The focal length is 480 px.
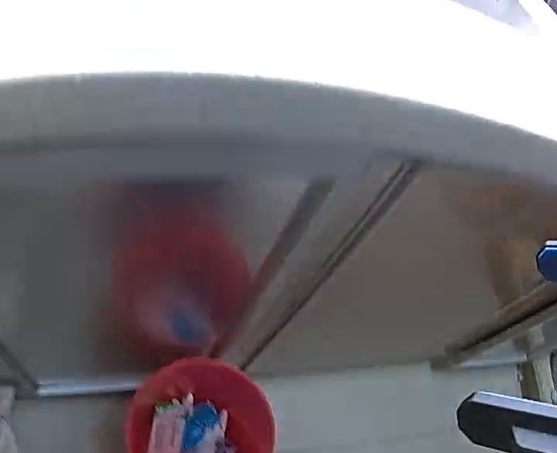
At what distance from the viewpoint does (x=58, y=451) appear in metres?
0.734

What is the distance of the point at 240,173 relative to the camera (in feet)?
0.947

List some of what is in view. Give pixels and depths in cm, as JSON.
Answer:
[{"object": "red bin", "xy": [199, 430], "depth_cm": 71.1}, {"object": "bright white countertop", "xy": [72, 22], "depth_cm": 21.2}]

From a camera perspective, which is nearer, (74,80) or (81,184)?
(74,80)

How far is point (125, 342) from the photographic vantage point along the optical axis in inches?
22.91

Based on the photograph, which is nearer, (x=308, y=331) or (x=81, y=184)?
(x=81, y=184)

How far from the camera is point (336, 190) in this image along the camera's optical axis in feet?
1.067

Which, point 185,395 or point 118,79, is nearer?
point 118,79

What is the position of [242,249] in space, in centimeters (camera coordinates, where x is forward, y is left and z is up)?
(39.4, 3.0, -1.9)

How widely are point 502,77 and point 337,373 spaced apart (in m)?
0.812

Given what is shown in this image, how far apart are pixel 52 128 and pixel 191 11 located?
9.8 centimetres

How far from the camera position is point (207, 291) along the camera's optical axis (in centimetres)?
47.1

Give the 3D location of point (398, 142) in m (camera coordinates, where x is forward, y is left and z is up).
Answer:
(0.273, -0.072, 0.051)

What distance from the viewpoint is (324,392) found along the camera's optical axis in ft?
3.180

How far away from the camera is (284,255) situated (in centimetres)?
41.9

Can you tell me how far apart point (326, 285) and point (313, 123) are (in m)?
0.274

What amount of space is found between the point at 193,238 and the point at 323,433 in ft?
2.348

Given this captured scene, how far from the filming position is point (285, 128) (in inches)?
9.77
